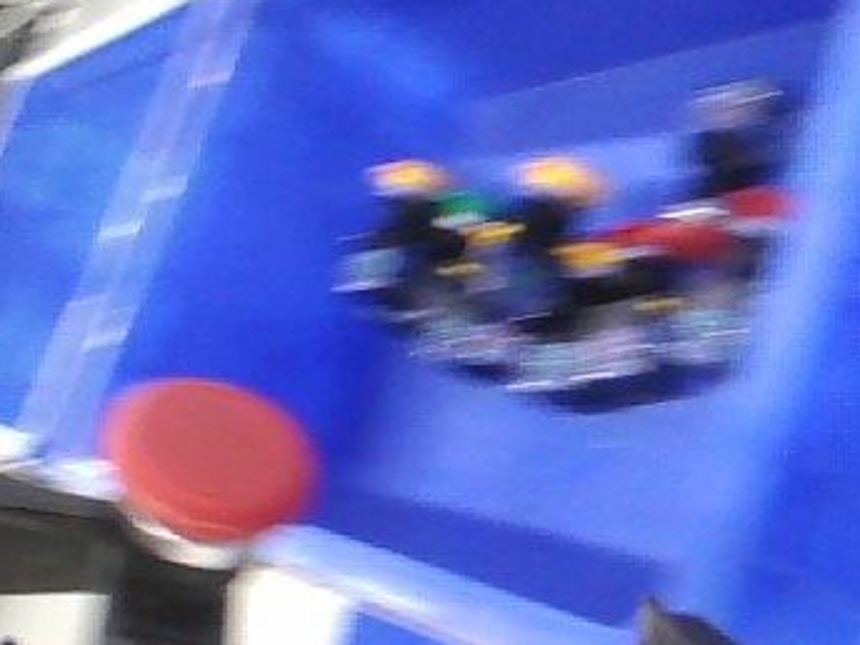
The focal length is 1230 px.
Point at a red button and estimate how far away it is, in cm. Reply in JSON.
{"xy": [213, 458], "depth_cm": 21.5}
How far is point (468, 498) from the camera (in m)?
0.61
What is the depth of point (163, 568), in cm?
22.6
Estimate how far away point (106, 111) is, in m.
1.04
